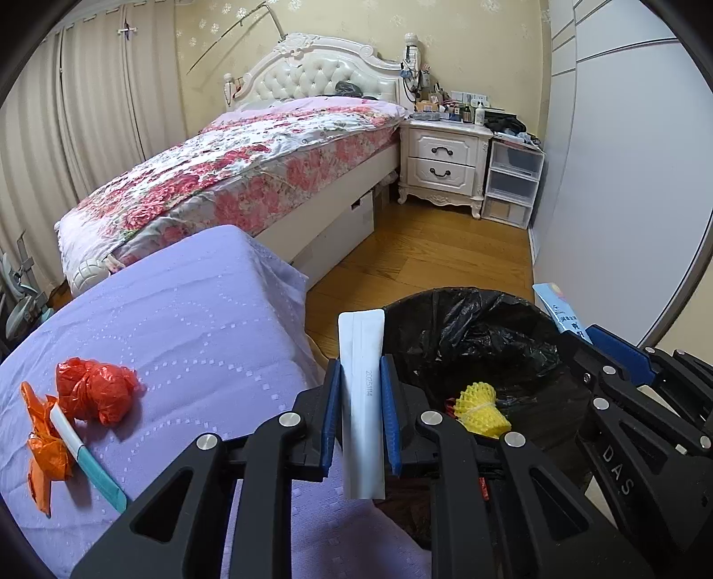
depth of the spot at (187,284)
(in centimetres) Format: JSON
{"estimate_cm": 22.3}

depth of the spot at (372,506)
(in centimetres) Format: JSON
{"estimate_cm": 10.2}

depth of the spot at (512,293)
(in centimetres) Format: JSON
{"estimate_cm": 106.9}

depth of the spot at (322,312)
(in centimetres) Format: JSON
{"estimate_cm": 106.0}

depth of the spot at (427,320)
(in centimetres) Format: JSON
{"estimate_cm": 30.3}

